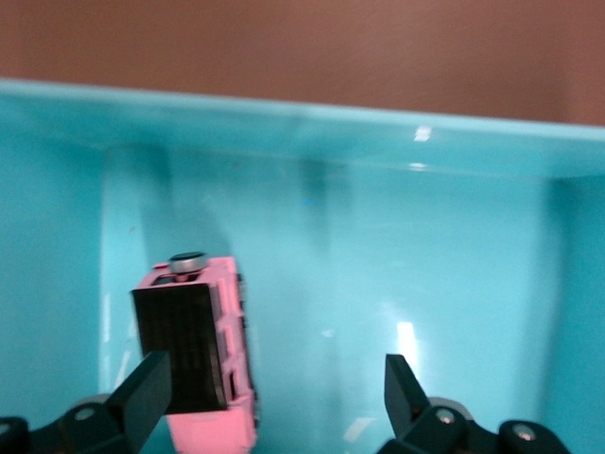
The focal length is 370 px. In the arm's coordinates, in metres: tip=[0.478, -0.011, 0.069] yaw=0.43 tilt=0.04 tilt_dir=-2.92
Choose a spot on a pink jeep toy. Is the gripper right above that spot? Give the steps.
Pink jeep toy: at (203, 355)
Going straight down, the gripper lands at: (291, 310)
Error right in the image ≈ -0.041 m
Error up in the image ≈ -0.005 m
Image right, in the arm's axes = (cos(yaw), sin(yaw)) = (cos(0.43), sin(0.43)) = (0.909, 0.417)
Image up, in the arm's axes = (-sin(yaw), cos(yaw)) = (-0.417, 0.909)
Move = error right × image right + error up × image up = -0.041 × (0.909, 0.417) + (-0.005) × (-0.417, 0.909) = (-0.035, -0.022) m
Target = tip + move = (0.478, -0.011) + (-0.035, -0.022) = (0.443, -0.033) m
Distance to move = √((-0.035)² + (-0.022)²) = 0.041 m
Lined up (within 0.02 m)? 0.041 ≥ 0.02, so no
